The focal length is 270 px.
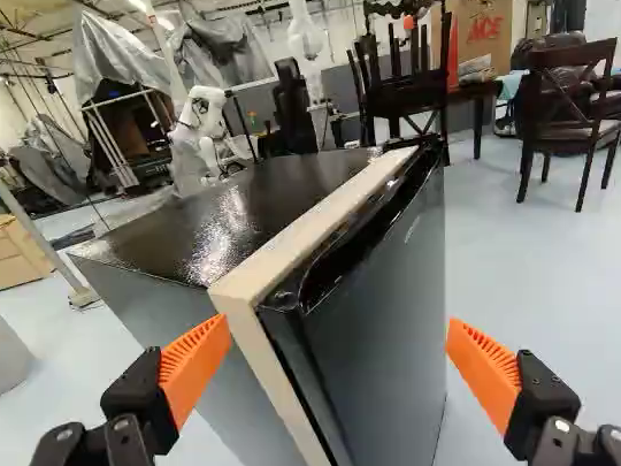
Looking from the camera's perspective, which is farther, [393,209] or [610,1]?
[610,1]

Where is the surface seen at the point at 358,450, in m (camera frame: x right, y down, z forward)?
(0.051, 0.234, 0.270)

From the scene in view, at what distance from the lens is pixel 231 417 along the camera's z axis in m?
0.431

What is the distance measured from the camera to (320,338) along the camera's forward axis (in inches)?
7.90

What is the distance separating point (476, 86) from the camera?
2014mm

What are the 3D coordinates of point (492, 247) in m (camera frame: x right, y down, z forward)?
(1.040, 0.082, 1.456)

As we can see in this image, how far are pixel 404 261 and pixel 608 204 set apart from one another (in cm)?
212.5

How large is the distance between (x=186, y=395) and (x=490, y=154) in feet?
11.795

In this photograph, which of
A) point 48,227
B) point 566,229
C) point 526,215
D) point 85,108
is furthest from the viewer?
point 48,227

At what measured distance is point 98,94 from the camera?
14.503 feet

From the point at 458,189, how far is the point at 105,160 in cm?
610.2

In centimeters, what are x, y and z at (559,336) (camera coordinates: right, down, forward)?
(91.9, 37.9, 87.7)

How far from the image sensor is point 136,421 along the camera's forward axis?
10.1cm

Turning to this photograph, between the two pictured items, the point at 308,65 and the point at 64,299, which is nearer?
the point at 308,65

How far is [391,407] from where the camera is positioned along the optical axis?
1.133 ft

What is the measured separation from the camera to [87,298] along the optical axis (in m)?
2.080

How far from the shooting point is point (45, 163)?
253.06 inches

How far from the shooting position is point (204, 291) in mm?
229

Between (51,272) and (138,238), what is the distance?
3397mm

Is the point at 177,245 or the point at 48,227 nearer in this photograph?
the point at 177,245

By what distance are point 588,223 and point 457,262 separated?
2.718 ft

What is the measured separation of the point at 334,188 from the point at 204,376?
28.5 centimetres

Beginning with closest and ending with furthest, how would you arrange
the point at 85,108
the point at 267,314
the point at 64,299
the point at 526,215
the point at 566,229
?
the point at 267,314 → the point at 566,229 → the point at 526,215 → the point at 64,299 → the point at 85,108
